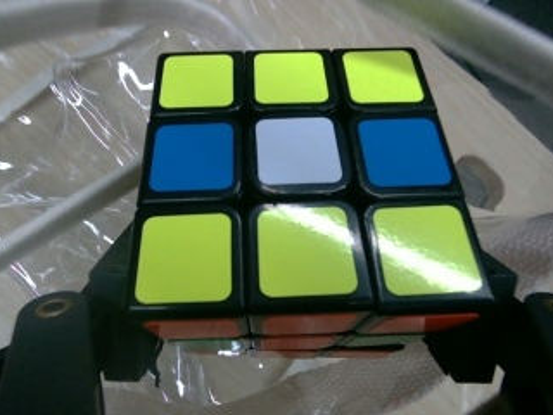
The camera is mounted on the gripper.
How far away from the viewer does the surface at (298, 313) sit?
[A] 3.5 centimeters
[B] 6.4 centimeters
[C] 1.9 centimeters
B
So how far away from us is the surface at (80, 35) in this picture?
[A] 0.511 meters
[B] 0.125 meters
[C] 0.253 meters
C
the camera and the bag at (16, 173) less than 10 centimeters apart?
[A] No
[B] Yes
A
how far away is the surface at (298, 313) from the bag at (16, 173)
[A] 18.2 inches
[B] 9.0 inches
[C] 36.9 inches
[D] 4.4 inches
B
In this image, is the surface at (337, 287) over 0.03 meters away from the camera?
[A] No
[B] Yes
B
